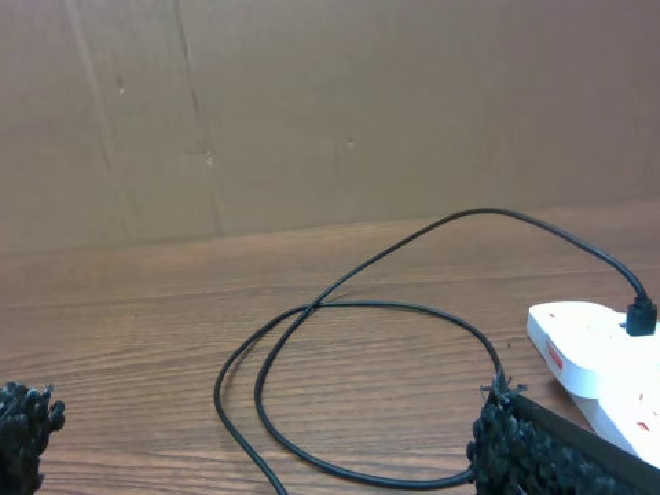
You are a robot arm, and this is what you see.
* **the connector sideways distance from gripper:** right by 0.224 m
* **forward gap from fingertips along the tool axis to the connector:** 0.153 m
